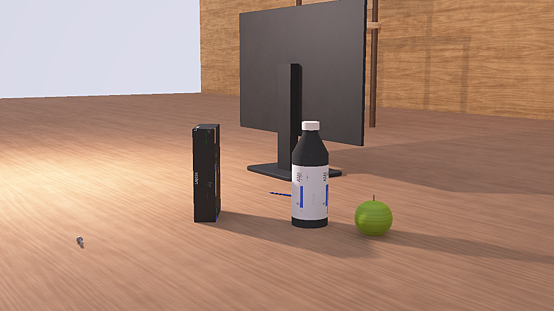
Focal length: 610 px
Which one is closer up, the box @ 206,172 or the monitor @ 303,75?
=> The box is nearer the lens.
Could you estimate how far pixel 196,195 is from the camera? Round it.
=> Somewhere near 1.1 m.
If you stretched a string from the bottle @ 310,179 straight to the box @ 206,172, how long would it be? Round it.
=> Roughly 0.2 m.
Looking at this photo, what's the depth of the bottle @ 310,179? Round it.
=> The bottle @ 310,179 sits about 1.0 m away.
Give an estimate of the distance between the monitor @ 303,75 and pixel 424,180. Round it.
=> Just about 0.4 m.
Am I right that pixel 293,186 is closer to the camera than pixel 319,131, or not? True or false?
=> true
